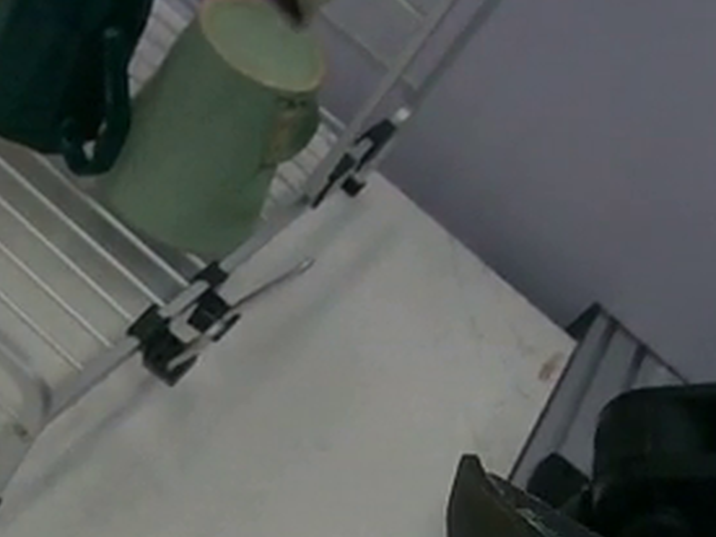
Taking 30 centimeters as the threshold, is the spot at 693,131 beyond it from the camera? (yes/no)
yes
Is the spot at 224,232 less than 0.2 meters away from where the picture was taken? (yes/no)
no
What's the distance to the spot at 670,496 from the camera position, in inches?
19.6 inches
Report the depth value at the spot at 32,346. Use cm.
51.0 centimeters
